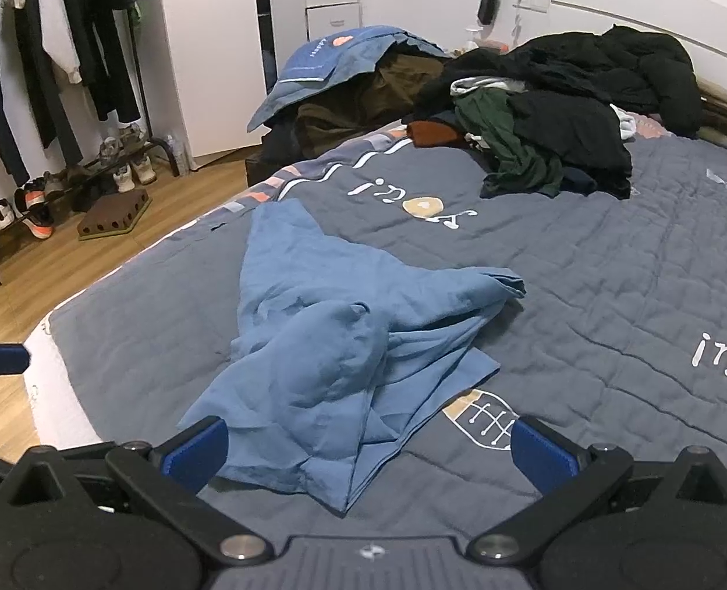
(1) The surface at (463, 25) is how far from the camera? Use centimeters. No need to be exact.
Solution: 176 centimeters
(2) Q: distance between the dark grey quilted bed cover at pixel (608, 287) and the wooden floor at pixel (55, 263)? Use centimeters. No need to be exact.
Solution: 178 centimeters
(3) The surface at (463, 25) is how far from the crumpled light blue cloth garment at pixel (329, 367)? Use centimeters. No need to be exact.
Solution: 203 centimeters
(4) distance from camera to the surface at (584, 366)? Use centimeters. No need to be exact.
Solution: 41 centimeters
